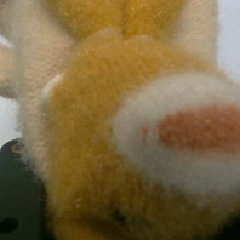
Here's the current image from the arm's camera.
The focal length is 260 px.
The point at (234, 12) is how far from the camera? In meters, please. Roughly is fine. Tell me briefly.
It's roughly 0.24 metres from the lens.

Depth of the point at (163, 35) from the viewer? In meters, please. Roughly is fine. Tell me briefly.
Estimated at 0.08 metres.

Say the depth of the point at (164, 18). In meters, please. Roughly is fine. Tell me briefly.
0.08 metres.

how far between the point at (30, 10) and the point at (86, 204)
In meters, please. Roughly is fine. Tell me briefly.
My estimate is 0.06 metres.

How much distance separates the camera from the point at (30, 10)? In meters, please. Roughly is fine. Tell me briefly.
0.08 metres or so.

